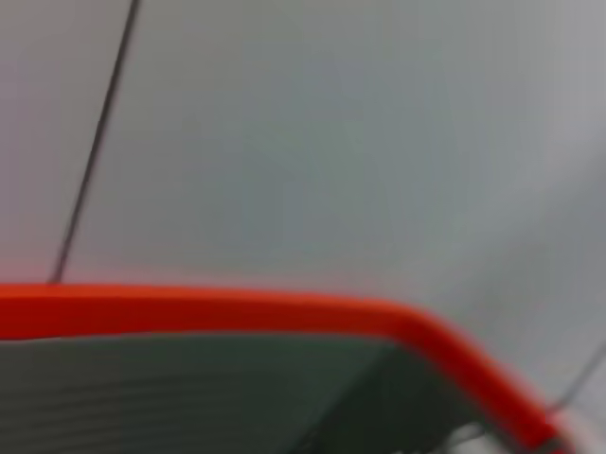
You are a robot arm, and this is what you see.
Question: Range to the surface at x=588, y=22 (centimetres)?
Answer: 36.1

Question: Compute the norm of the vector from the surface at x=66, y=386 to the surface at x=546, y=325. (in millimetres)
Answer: 487

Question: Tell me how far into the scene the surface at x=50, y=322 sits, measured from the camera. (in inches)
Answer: 10.1

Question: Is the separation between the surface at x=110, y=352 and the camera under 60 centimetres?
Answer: Yep

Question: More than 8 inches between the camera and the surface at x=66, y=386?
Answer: Yep

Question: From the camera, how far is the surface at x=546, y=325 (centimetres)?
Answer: 59.8

